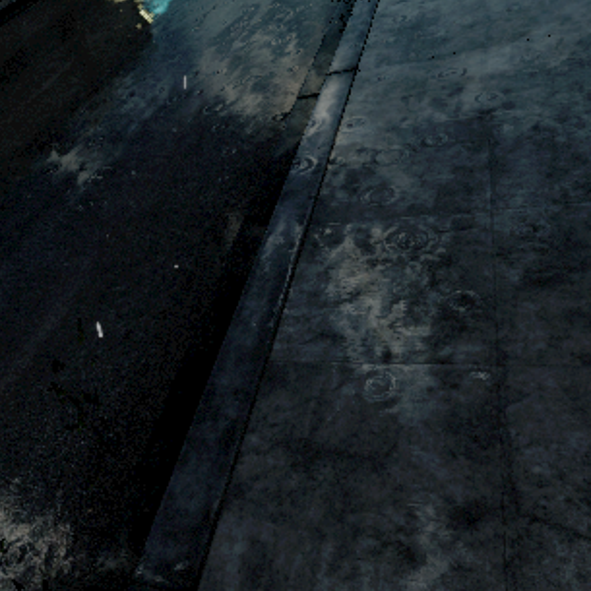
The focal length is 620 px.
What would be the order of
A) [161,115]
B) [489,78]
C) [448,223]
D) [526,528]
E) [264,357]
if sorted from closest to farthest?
[526,528], [264,357], [448,223], [489,78], [161,115]

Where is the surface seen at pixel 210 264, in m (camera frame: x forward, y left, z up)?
(5.10, 0.73, 0.27)

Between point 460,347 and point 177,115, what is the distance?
551 centimetres

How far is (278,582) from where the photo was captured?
2.76 metres

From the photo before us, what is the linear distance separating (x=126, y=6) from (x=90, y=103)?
5.80 metres

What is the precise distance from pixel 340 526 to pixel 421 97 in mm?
4184

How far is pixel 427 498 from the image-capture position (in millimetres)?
2911

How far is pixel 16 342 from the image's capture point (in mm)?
4921

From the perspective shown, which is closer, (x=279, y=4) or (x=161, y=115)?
(x=161, y=115)

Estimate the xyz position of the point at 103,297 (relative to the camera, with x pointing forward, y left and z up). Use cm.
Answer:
(510, 165, -1)

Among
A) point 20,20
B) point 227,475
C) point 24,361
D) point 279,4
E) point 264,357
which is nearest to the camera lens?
point 227,475

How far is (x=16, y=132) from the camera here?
8.89 meters

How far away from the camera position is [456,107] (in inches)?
217

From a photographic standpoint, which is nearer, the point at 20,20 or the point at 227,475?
the point at 227,475

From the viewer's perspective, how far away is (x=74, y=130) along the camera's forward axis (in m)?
8.29

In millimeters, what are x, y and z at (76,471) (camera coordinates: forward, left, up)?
(3780, 1380, -1091)

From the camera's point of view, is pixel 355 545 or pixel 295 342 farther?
pixel 295 342

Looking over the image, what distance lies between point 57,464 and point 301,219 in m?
2.44

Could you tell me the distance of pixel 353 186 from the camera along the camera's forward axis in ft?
16.3

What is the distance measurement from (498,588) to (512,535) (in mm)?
226

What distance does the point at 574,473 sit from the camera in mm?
2869

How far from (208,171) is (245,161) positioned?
0.40 m

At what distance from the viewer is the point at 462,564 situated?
2675 millimetres
